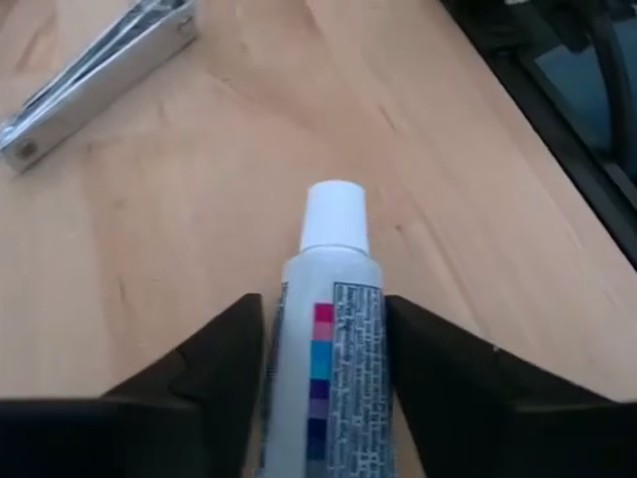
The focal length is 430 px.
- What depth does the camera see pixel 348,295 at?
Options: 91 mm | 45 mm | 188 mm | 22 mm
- 91 mm
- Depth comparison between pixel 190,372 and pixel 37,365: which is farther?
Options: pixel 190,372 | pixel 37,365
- pixel 37,365
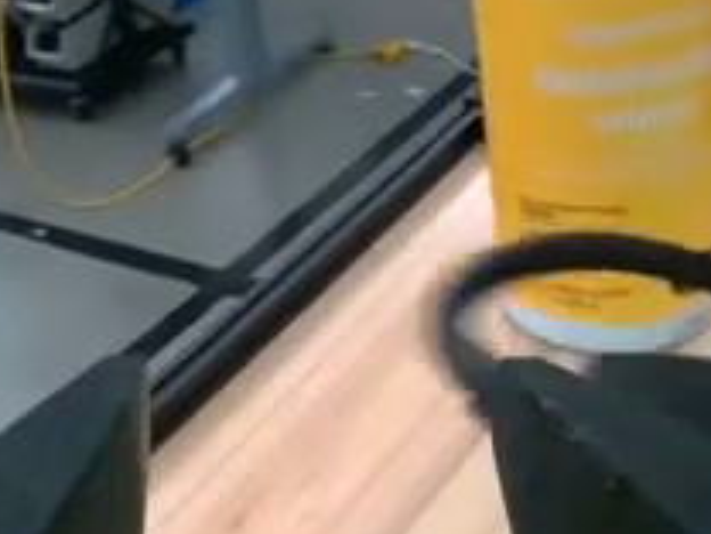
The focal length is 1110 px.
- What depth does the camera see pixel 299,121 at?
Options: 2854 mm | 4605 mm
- 2854 mm
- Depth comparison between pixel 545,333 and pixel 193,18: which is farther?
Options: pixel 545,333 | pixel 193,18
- pixel 193,18
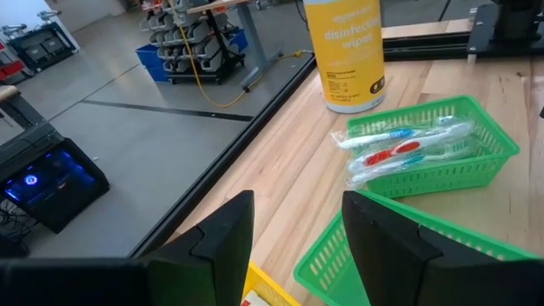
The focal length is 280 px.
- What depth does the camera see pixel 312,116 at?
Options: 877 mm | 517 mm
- 517 mm
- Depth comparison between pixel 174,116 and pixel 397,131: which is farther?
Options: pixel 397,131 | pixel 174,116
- pixel 174,116
